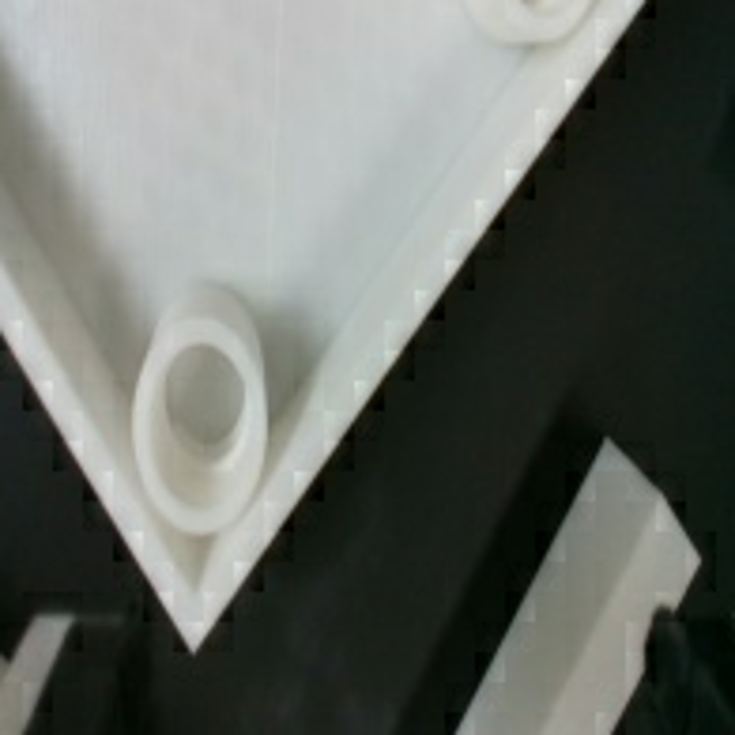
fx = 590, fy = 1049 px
What distance separates the round socket @ <205, 401> from the camera?
Answer: 18 cm.
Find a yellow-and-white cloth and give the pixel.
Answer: No yellow-and-white cloth in view.
Report the depth value at pixel <604, 352>.
Answer: 20 cm.
